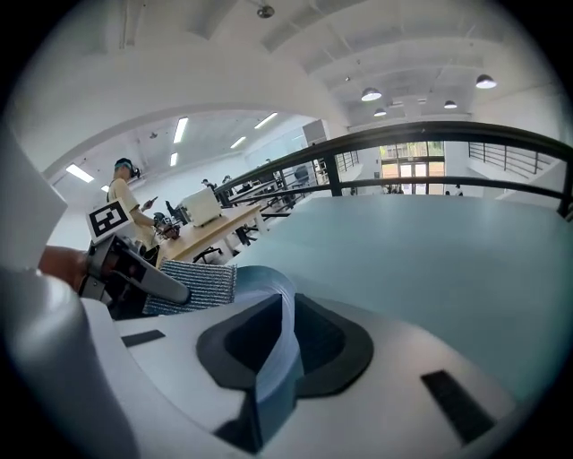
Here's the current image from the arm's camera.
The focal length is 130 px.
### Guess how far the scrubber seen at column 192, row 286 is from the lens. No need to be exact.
Close to 0.16 m.

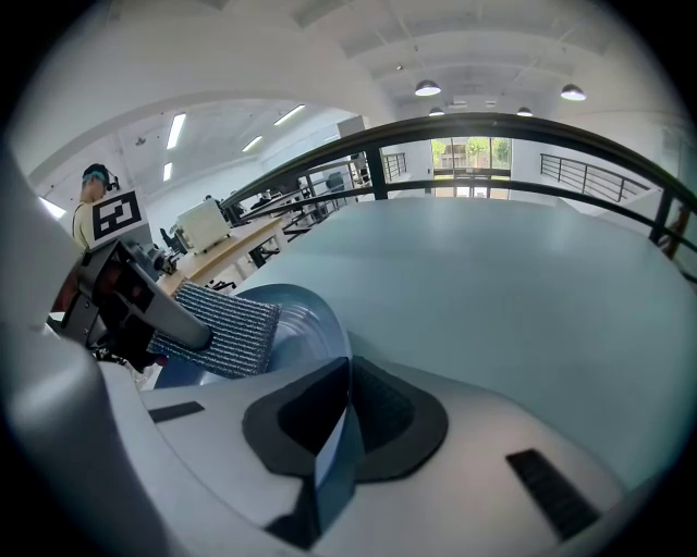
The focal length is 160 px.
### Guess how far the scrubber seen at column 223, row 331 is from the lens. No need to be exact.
Close to 0.14 m.

